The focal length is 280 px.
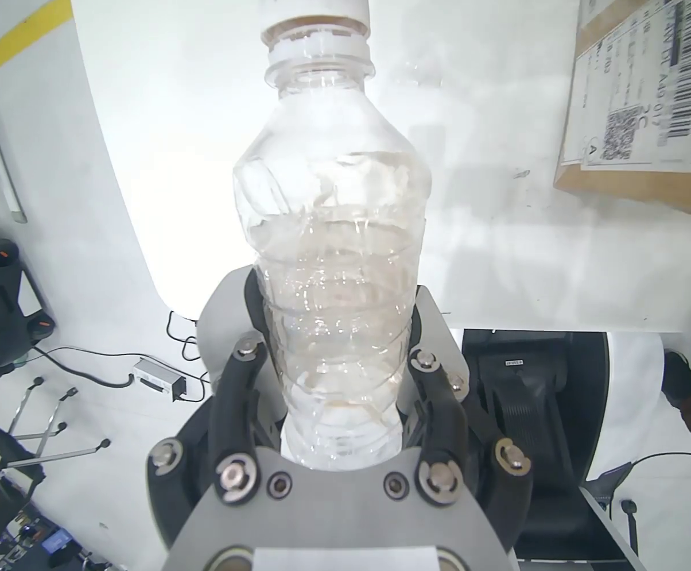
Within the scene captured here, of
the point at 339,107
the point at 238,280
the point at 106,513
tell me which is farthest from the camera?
the point at 106,513

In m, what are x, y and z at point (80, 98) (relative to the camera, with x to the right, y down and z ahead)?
(-1.036, -0.733, 0.975)

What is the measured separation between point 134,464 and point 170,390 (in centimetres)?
118.7

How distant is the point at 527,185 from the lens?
0.23 meters

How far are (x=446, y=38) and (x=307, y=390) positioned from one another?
0.907 feet

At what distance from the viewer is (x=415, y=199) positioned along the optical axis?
0.280 ft

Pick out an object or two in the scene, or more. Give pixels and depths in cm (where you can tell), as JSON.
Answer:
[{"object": "power brick", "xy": [156, 379], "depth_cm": 135.0}, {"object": "clear plastic water bottle", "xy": [334, 245]}]

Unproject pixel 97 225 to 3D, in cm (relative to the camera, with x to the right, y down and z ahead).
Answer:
(-110.9, -27.0, 116.1)

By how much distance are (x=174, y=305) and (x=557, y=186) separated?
452mm

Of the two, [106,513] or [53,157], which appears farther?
[106,513]

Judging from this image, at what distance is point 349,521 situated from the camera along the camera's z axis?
0.05 meters

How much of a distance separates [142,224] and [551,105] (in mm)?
442

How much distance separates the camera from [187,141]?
28.1cm

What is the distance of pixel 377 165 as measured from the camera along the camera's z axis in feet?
0.25

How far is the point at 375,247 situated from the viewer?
83mm

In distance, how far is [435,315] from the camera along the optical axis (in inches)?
4.45

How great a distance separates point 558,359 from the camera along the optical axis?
2.071ft

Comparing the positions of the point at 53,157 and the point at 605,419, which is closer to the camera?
the point at 605,419
